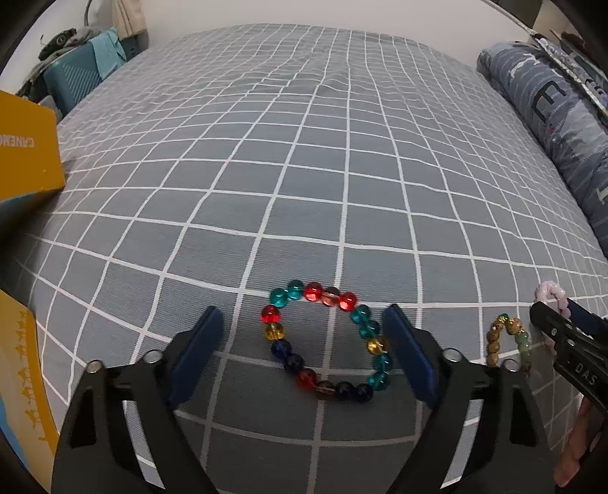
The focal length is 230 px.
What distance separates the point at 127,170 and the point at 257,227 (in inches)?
6.52

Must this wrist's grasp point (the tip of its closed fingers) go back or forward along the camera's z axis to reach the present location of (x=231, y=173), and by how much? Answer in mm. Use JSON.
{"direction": "forward", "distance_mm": 42}

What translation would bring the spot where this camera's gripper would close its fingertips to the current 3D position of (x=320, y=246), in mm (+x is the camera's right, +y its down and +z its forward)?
(11, -37, 8)

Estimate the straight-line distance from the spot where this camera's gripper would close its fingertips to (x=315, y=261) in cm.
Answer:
2.9

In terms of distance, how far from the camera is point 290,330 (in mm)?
109

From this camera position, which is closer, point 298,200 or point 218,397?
point 218,397

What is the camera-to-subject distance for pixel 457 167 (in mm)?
211

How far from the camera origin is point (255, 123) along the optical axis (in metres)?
0.22

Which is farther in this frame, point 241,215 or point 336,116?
point 336,116

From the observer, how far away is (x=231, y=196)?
158 mm

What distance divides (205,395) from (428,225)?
0.18m

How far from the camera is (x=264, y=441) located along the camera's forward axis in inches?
3.04

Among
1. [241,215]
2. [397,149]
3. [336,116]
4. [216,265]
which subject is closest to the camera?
[216,265]

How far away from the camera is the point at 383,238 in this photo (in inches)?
5.69

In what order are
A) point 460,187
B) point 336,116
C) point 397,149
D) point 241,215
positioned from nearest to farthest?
point 241,215, point 460,187, point 397,149, point 336,116

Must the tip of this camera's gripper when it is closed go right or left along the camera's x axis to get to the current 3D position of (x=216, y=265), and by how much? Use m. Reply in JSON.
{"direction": "left", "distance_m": 0.049}

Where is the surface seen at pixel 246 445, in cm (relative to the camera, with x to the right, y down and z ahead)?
(-2.5, 8.8, 7.5)

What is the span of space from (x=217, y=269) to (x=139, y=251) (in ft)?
0.20

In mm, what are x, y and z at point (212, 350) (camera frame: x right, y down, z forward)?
(-40, 44, 90)

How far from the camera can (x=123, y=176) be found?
17.1 cm

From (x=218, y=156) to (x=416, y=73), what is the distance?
0.57m

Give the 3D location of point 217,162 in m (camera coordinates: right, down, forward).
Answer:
(-0.073, -0.074, 0.181)

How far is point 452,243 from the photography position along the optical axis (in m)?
0.15

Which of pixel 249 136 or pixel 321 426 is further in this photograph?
pixel 249 136

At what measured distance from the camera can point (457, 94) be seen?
39.9 cm

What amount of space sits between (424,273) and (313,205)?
0.282 ft

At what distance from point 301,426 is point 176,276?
103mm
